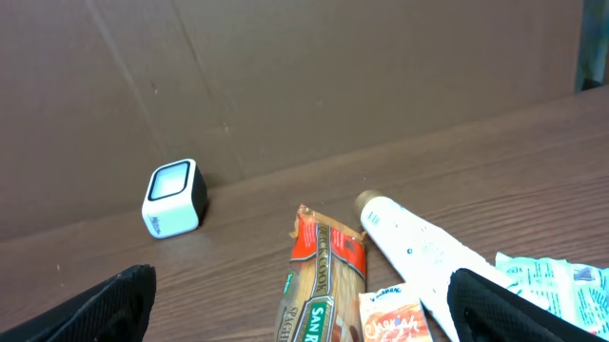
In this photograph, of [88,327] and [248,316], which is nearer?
[88,327]

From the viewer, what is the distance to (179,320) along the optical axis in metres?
0.352

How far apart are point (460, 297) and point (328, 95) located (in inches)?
21.31

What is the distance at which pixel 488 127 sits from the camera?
1.852 feet

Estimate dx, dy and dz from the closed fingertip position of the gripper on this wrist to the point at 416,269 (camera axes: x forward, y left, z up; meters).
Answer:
(0.189, -0.106, -0.057)

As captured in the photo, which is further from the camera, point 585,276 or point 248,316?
point 248,316

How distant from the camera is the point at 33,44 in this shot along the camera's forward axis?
1.831ft

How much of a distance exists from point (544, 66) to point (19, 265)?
1.077 m

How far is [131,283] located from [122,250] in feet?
1.763

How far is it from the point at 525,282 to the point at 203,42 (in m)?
0.575

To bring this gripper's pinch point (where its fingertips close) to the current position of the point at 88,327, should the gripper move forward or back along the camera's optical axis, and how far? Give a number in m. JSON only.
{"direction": "back", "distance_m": 0.027}

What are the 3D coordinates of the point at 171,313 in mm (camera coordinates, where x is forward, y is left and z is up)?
(365, 155, -172)

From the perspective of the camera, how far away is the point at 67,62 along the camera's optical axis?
1.875 feet

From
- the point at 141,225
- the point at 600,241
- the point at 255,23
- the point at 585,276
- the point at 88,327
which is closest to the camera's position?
the point at 88,327

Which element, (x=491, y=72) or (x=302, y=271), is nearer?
(x=302, y=271)

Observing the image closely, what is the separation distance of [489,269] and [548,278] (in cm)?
5.2

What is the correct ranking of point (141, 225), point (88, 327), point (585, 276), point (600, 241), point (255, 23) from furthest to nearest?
point (141, 225) > point (255, 23) > point (600, 241) > point (585, 276) > point (88, 327)

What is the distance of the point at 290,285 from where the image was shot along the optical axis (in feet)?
0.924

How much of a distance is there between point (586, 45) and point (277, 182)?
2.043 ft

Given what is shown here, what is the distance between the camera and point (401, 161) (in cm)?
54.2

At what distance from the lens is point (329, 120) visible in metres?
0.619

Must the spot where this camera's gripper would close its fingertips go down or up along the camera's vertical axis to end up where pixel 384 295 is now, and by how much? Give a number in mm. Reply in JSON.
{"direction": "down", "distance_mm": 76}

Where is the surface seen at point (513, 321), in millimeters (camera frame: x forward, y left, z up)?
(66, -46, -33)

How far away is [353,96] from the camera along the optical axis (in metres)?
0.599

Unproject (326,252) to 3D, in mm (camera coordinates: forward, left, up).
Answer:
(300, -24, -80)

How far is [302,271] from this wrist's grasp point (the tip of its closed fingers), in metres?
0.208

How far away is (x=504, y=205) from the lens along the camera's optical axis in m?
0.371
